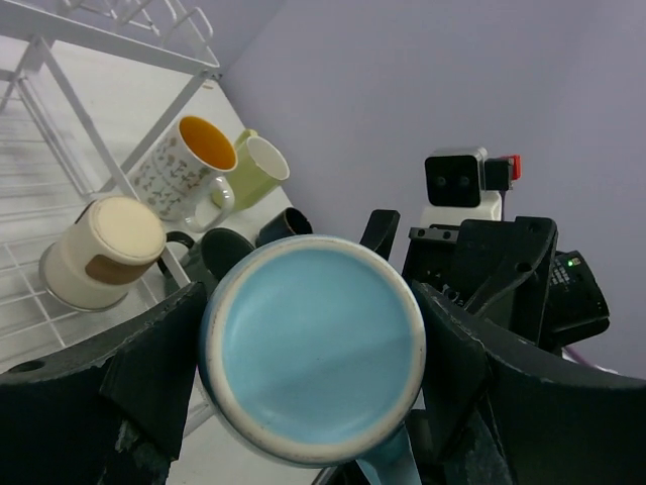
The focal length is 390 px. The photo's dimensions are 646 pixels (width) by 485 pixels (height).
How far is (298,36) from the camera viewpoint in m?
0.806

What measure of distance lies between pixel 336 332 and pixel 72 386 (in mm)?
68

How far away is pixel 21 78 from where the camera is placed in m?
0.405

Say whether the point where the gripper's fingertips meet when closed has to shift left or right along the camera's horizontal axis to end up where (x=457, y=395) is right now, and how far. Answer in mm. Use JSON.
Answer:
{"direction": "right", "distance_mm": 42}

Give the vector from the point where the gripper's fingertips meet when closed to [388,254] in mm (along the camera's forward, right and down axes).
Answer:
(137, 51, -18)

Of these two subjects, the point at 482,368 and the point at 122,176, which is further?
the point at 122,176

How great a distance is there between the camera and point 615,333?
640 millimetres

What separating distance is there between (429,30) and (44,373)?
30.63 inches

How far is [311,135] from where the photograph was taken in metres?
0.827

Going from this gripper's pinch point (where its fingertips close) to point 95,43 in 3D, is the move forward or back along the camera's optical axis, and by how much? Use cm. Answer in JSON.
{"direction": "forward", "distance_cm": 9.3}

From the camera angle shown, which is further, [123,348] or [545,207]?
[545,207]

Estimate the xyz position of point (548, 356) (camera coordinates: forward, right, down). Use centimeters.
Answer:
(8.3, 4.7, 2.4)

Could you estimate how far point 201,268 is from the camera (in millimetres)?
419

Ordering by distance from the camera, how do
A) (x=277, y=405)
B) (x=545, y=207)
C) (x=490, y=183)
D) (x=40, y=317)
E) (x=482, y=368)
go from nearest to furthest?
(x=482, y=368) < (x=277, y=405) < (x=490, y=183) < (x=40, y=317) < (x=545, y=207)

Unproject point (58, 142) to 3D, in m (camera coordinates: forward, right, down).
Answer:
(0.399, -0.278, -0.105)

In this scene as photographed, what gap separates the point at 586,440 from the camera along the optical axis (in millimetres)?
55

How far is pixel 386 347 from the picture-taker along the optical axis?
0.383 feet

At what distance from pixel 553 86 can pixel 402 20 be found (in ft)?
0.945

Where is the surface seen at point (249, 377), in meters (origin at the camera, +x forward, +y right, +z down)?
(0.110, -0.022, 0.037)

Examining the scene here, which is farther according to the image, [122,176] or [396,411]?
[122,176]

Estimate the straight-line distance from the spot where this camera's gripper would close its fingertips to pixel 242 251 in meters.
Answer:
0.356

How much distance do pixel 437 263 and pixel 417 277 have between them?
0.018m

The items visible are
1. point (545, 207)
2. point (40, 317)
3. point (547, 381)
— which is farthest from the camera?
point (545, 207)

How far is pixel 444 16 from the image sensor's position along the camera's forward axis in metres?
0.680

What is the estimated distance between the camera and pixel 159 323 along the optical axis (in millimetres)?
107

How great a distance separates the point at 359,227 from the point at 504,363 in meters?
0.735

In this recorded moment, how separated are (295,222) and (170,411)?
0.535m
